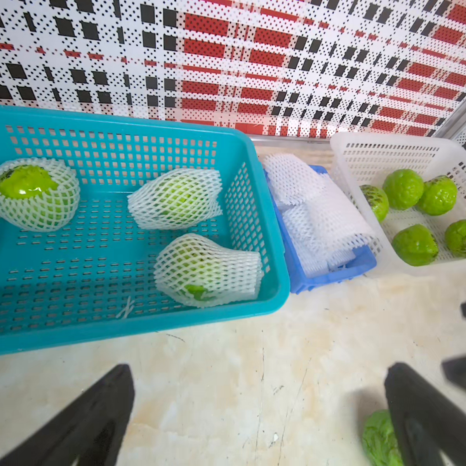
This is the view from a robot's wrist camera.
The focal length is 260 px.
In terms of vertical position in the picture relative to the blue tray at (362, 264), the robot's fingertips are further down.
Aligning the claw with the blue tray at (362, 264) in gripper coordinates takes 16.0 centimetres right and 14.0 centimetres down.
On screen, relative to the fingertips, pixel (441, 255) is higher.
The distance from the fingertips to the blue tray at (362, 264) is 35.0 centimetres.
